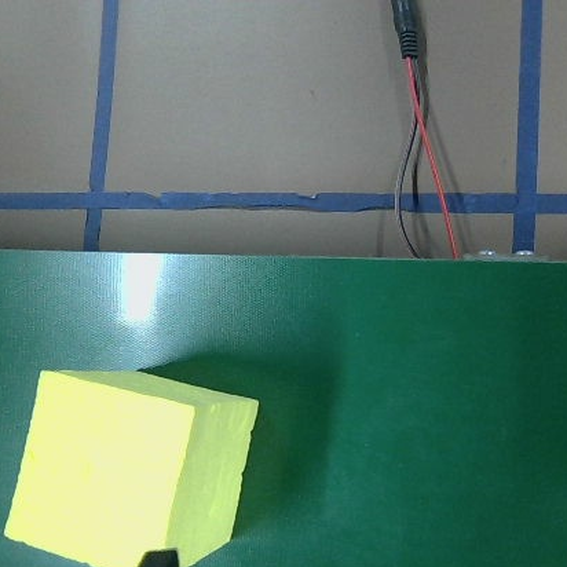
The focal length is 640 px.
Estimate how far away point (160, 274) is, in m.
0.275
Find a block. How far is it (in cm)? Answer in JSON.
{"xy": [135, 457], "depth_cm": 21.2}
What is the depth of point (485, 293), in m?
0.243
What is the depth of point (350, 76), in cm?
33.5
